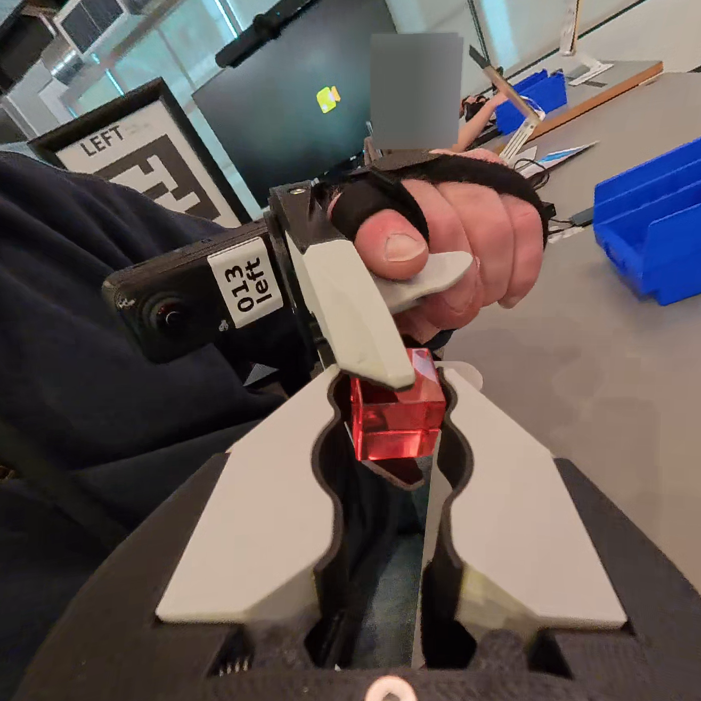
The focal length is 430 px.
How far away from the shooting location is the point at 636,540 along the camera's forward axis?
66 mm

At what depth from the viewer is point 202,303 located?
0.22 metres

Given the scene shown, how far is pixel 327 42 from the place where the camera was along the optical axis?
3.54m

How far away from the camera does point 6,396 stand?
0.914 ft

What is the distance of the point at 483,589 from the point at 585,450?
0.35 m

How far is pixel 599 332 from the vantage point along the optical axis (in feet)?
1.59

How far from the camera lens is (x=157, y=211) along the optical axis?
0.45m

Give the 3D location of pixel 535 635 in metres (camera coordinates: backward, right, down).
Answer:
(-0.055, 0.027, 0.042)

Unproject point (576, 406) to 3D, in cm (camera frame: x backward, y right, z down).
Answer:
(-40.4, 22.6, 5.8)

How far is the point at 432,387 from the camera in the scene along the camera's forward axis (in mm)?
120

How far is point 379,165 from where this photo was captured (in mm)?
185

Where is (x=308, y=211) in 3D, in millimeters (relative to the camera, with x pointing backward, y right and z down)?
(-152, -12, -44)

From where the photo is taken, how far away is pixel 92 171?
0.82 m
